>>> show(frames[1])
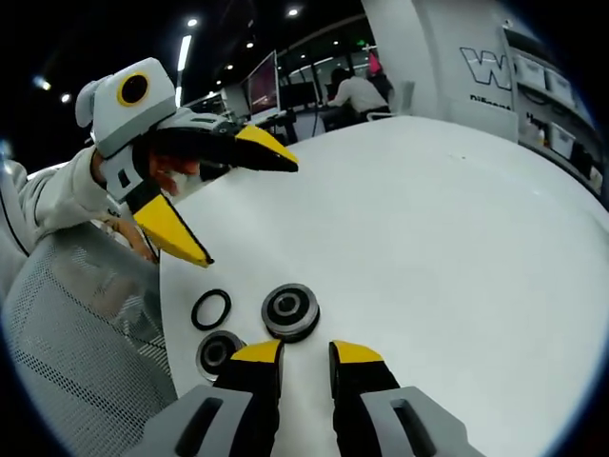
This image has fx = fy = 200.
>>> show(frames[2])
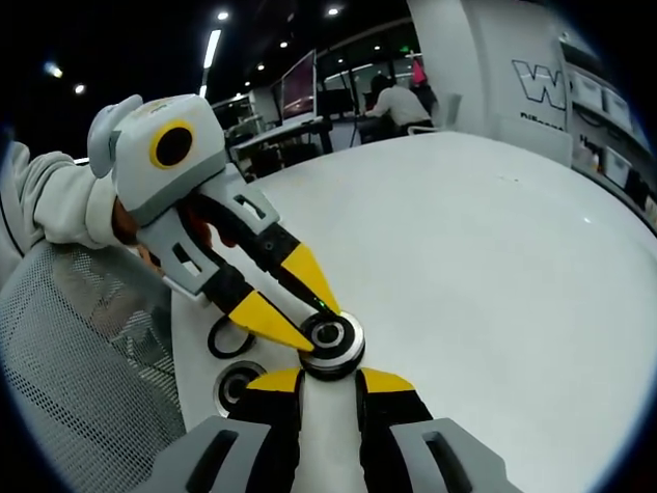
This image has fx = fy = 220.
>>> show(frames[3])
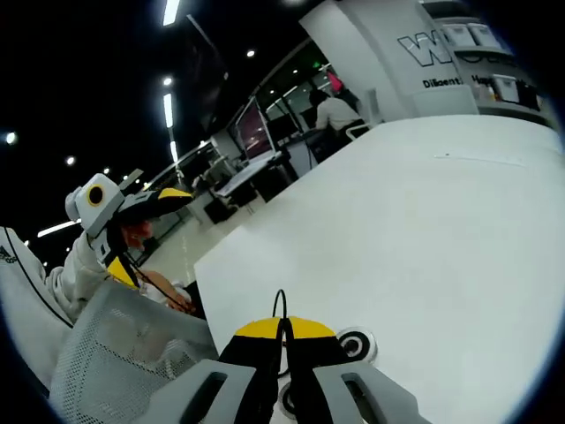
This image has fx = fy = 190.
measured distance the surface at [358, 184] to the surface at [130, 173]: 5.156 m
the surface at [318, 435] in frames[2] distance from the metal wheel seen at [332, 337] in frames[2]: 0.061 m
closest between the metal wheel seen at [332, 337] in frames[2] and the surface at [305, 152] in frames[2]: The metal wheel seen at [332, 337] in frames[2]
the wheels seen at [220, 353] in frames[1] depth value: 0.115 m
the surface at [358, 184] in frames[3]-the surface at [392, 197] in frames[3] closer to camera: The surface at [392, 197] in frames[3]
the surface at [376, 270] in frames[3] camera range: 0.199 m
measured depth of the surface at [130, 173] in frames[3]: 3.368 m
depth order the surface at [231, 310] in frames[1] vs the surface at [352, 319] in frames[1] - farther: The surface at [231, 310] in frames[1]
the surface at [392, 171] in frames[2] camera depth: 0.397 m
